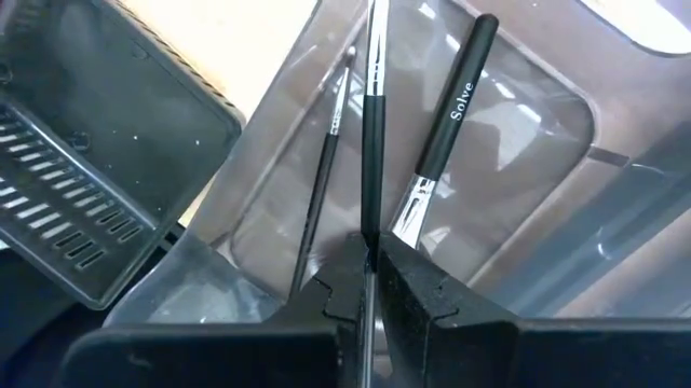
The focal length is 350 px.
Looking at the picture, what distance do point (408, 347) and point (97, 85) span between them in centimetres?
19.3

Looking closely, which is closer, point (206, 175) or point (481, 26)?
point (481, 26)

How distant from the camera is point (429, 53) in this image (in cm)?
15.6

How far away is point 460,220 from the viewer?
178 mm

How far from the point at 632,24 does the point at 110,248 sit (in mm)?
252

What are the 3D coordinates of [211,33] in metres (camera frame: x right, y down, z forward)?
(-0.063, -0.076, 0.167)

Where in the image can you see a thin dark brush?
(371, 119)

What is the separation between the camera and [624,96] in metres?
0.150

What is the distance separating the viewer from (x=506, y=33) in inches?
5.85

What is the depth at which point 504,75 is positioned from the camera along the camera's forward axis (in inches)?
6.11

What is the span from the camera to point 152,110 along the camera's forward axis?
0.179m

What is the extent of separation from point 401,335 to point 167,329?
2.33 inches

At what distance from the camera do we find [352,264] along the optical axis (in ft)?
0.272

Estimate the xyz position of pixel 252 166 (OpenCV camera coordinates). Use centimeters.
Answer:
(-4.8, -1.4, 18.6)

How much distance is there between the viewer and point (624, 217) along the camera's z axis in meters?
0.158

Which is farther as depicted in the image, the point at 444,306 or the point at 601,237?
the point at 601,237

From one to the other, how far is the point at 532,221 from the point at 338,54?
12.4cm

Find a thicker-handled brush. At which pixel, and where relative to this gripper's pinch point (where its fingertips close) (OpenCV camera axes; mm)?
[448,102], offset (36, -58, 47)

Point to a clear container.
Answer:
[541, 140]

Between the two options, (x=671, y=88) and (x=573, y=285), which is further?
(x=573, y=285)
